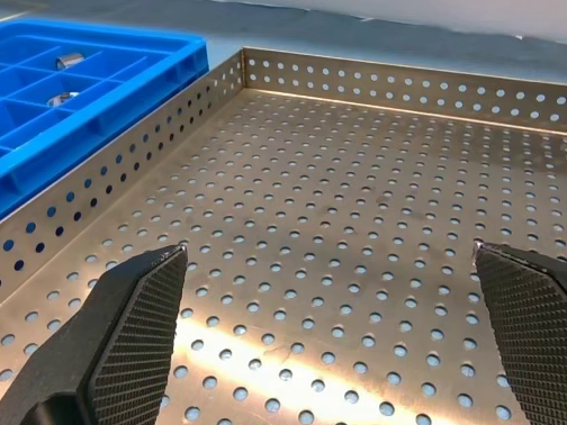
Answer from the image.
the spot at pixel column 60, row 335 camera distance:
6.6 centimeters
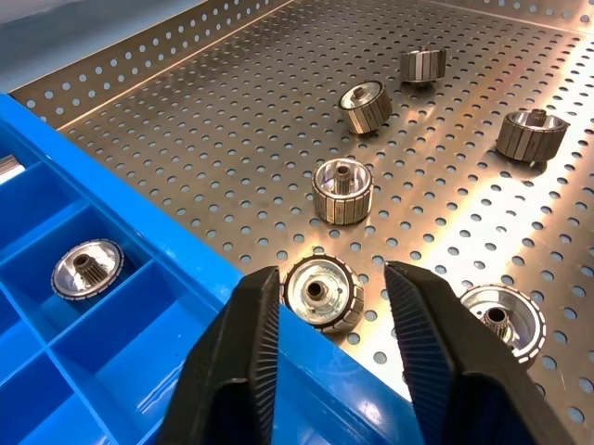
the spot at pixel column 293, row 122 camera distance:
30.1 centimeters
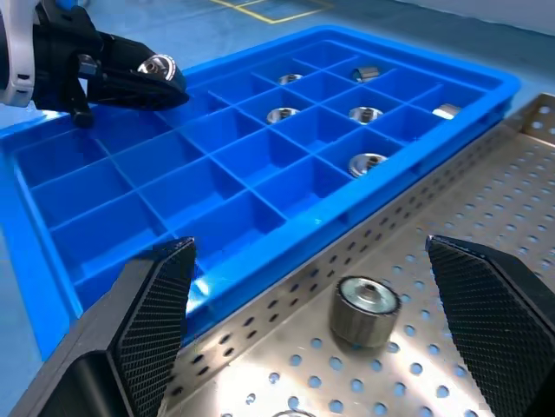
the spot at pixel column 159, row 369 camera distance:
7.4 centimeters
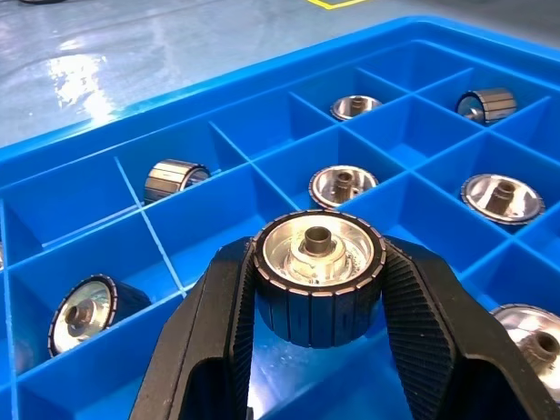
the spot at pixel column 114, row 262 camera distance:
15.7 centimeters
